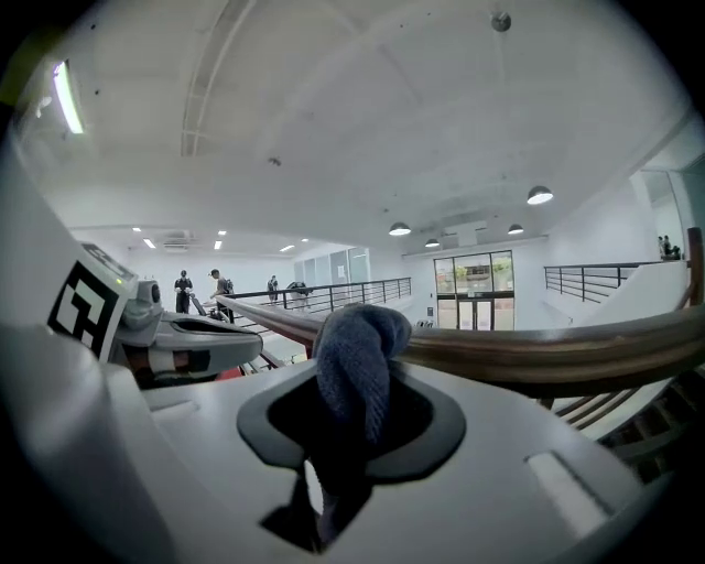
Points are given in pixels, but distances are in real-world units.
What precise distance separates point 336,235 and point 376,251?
6.762 feet

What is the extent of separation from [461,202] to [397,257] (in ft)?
11.612

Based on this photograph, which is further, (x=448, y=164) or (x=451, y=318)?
(x=451, y=318)

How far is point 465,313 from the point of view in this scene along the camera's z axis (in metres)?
6.595

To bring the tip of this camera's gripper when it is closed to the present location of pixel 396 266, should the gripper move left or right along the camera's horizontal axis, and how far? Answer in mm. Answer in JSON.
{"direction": "right", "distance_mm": 1723}

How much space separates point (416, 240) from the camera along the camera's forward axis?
7117mm

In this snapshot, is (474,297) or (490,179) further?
(474,297)

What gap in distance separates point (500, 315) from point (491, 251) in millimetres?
2700

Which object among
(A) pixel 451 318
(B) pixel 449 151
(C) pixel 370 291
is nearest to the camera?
(B) pixel 449 151

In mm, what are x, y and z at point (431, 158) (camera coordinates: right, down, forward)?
(1535, -2479, 2854)

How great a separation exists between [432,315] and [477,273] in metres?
2.769

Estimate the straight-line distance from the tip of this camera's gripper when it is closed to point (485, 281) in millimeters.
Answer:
8028

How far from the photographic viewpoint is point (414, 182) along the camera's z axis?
3.643 metres

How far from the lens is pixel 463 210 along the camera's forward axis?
4.895 meters

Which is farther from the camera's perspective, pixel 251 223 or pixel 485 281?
pixel 485 281

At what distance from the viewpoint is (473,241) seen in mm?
4759

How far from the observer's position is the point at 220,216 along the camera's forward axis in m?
2.312

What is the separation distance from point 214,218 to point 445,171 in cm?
478.1

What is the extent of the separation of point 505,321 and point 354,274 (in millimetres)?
6579

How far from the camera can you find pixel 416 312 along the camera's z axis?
777.5 cm

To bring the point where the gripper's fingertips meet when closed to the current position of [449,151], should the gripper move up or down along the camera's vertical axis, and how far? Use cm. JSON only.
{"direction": "up", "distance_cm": 257.2}

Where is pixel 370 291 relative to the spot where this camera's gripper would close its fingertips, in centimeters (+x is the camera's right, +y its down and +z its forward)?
(48.1, 41.8, 562.3)

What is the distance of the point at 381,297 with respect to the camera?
6159 mm

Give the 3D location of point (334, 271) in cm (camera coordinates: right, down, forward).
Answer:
(-93.0, -25.7, 679.5)

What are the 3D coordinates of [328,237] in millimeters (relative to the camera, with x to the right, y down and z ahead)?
(-749, -1076, 4332)

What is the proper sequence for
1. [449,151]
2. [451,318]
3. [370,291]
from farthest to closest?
[451,318] > [370,291] > [449,151]

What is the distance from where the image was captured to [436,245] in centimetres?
557.7
